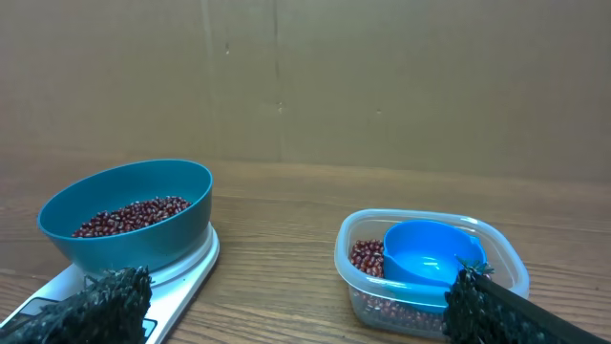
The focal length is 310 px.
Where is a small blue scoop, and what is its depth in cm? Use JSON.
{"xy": [425, 243], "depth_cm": 31.4}
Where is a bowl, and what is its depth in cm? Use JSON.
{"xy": [151, 247], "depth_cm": 28.2}
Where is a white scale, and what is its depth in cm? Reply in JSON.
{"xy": [179, 278], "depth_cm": 32.1}
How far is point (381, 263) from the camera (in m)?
0.31
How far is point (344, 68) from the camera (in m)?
0.56
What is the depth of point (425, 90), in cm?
54.4
